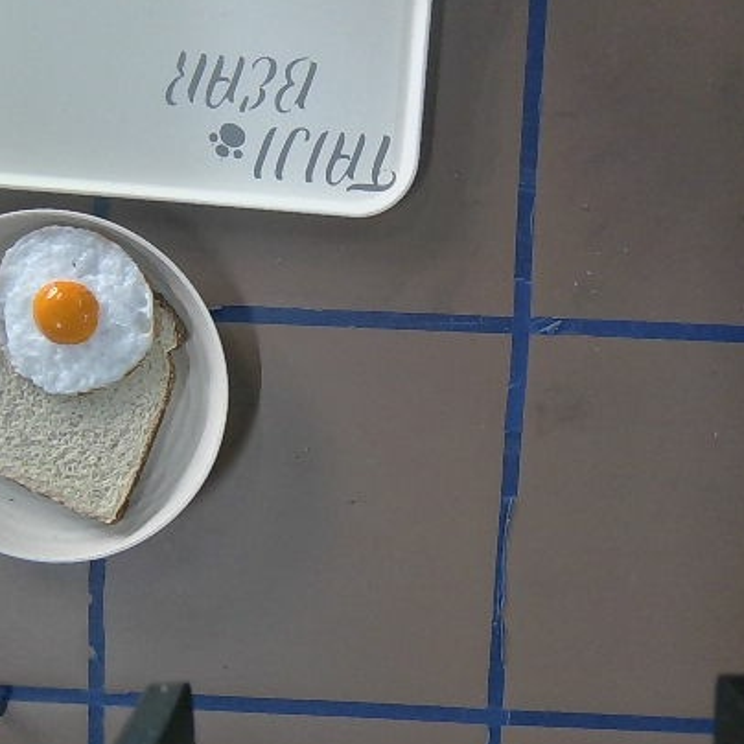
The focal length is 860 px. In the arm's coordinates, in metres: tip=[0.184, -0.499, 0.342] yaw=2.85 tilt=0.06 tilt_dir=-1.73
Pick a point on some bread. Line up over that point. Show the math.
Bread: at (76, 448)
Spot straight below the gripper: (415, 461)
Error right in the image ≈ -0.194 m
Error up in the image ≈ 0.014 m
Image right, in the arm's axes = (cos(yaw), sin(yaw)) = (cos(2.85), sin(2.85)) = (-0.958, 0.287)
Image up, in the arm's axes = (-sin(yaw), cos(yaw)) = (-0.287, -0.958)
Move = error right * image right + error up * image up = -0.194 * (-0.958, 0.287) + 0.014 * (-0.287, -0.958) = (0.182, -0.069) m
Goal = tip + move = (0.184, -0.499) + (0.182, -0.069) = (0.366, -0.568) m
Distance to move = sqrt(0.182^2 + (-0.069)^2) = 0.195 m
Already lined up (within 0.02 m)? 0.195 >= 0.02, so no
